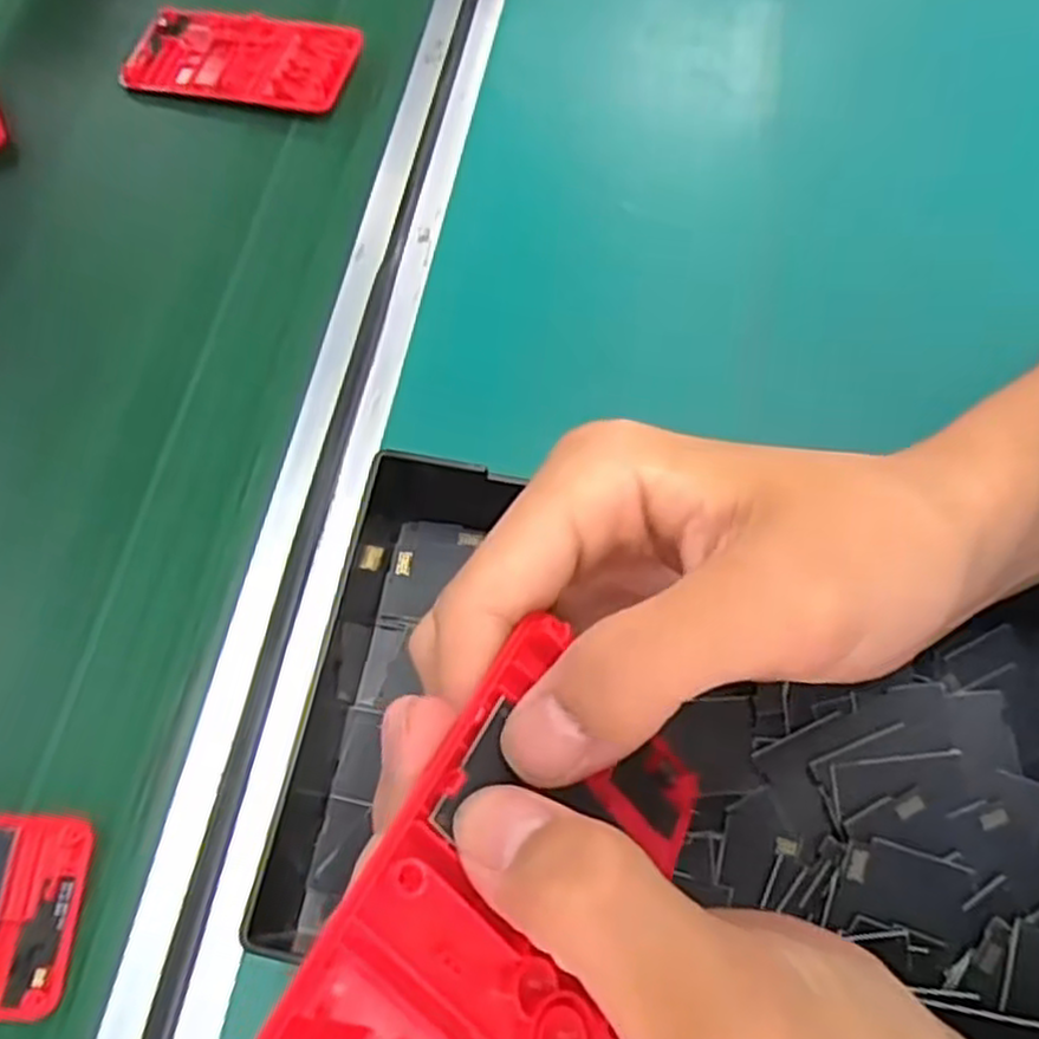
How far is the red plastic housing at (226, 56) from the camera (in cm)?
45.9
